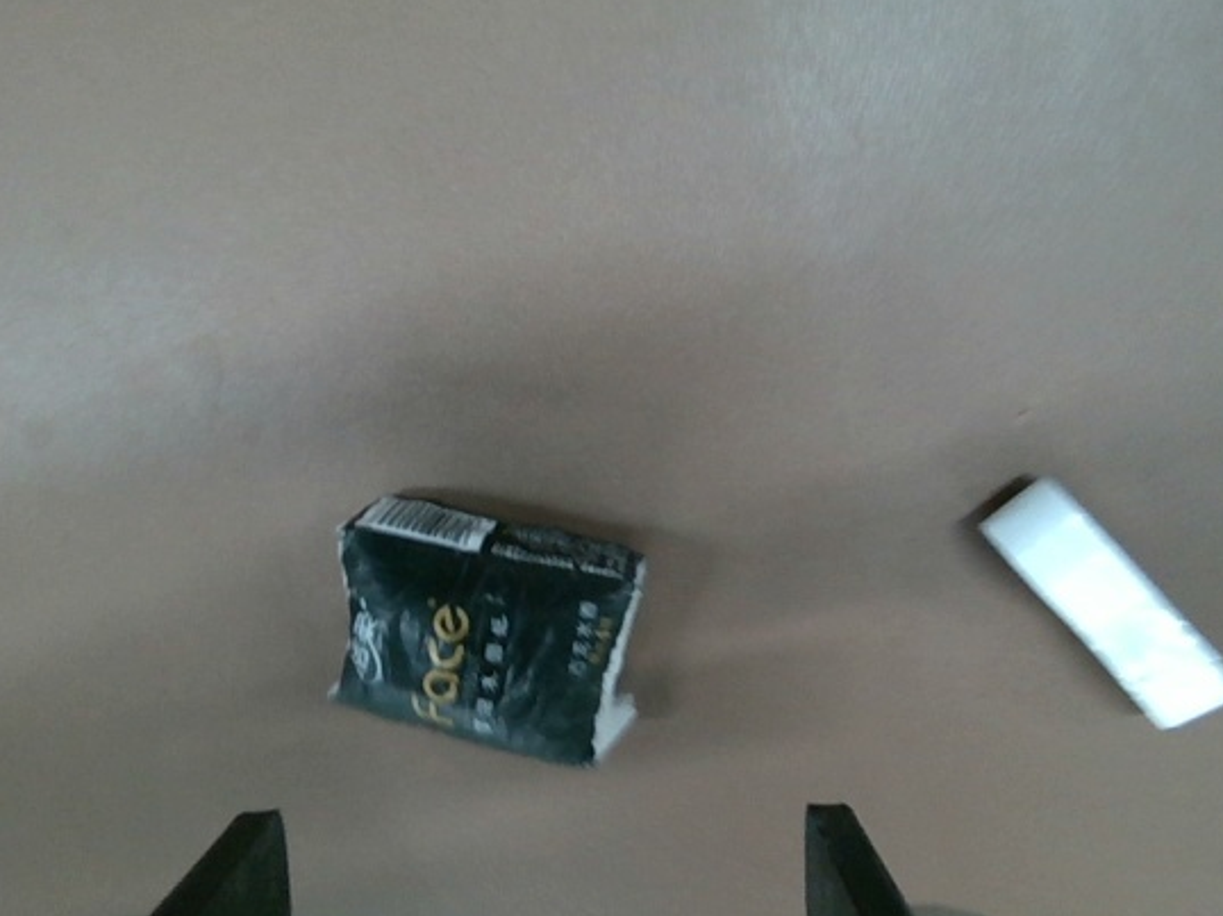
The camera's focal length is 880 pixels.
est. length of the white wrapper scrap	2.6 in
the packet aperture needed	2.8 in
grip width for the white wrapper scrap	0.8 in
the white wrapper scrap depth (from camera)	7.8 in
